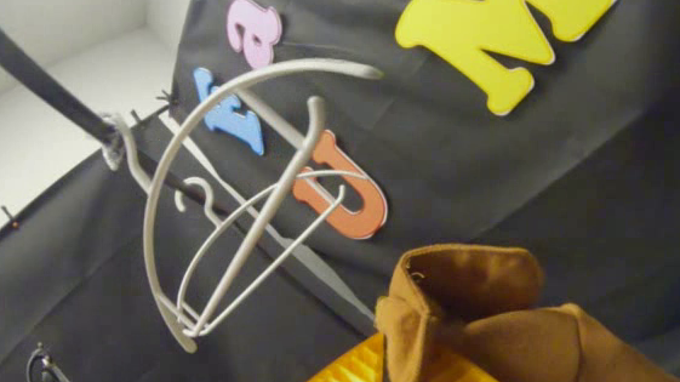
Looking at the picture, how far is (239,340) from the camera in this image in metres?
1.13

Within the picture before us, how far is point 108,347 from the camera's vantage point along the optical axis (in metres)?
1.09

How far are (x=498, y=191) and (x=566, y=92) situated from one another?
0.873 feet

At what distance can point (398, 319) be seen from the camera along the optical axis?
134 mm

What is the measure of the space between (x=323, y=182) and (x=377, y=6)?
520mm

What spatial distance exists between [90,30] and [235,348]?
7.101ft

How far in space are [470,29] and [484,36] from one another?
0.092 feet

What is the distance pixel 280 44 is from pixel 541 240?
80.8 centimetres

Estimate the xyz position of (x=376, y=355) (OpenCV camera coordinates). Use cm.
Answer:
(1.1, 6.5, 12.5)

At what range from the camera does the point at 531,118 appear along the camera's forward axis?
2.018ft

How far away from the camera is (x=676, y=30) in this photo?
372mm

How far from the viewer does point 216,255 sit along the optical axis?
1174mm

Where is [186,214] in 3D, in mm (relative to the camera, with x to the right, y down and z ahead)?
(-518, 89, 1241)

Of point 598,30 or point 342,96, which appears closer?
point 598,30

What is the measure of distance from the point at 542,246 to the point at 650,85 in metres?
0.44

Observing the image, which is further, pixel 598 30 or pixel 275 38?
pixel 275 38

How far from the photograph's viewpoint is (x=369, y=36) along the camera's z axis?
73.8 cm

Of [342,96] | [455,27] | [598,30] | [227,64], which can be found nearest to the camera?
[598,30]

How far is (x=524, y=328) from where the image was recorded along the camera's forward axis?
5.14 inches

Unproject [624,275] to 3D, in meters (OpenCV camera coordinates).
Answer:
(0.591, 0.213, 0.649)

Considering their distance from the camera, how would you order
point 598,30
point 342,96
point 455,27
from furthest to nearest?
point 342,96 > point 455,27 > point 598,30

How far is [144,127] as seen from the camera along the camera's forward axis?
1364mm

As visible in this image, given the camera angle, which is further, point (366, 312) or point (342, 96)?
point (366, 312)
